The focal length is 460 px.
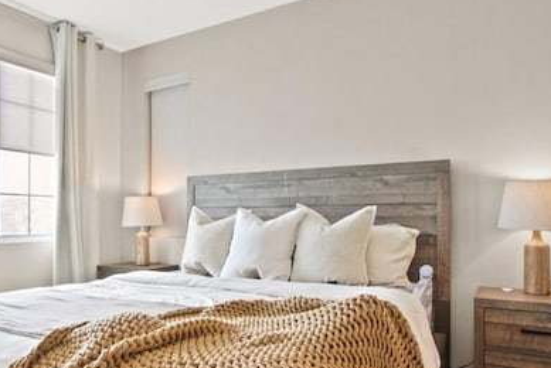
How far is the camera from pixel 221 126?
3.80 meters

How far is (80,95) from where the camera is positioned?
3929mm

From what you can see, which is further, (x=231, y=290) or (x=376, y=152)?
(x=376, y=152)

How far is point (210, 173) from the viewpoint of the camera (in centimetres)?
382

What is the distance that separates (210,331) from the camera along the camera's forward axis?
47.7 inches

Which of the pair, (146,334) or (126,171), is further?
(126,171)

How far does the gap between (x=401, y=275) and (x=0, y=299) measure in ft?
6.83

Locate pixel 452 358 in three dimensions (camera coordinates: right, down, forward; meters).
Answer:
(1.07, 1.07, 2.82)

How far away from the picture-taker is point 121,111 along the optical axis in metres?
4.38

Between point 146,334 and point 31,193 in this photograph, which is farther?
point 31,193

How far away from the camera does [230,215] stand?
357 centimetres

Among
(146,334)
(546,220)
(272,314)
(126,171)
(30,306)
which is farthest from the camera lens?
(126,171)

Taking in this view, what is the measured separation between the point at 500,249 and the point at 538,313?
59 centimetres

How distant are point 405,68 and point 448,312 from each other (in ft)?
5.13

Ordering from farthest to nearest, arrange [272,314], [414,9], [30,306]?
[414,9] → [30,306] → [272,314]

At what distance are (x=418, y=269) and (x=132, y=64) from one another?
3158 mm

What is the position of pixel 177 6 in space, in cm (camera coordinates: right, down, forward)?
(-75, -134, 353)

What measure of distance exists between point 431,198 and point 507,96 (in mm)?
720

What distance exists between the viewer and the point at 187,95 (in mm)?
4045

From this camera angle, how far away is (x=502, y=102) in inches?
112

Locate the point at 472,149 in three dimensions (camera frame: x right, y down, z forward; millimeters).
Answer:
(1179, -201, 2893)

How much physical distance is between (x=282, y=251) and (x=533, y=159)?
1513mm

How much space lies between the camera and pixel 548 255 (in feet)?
7.99
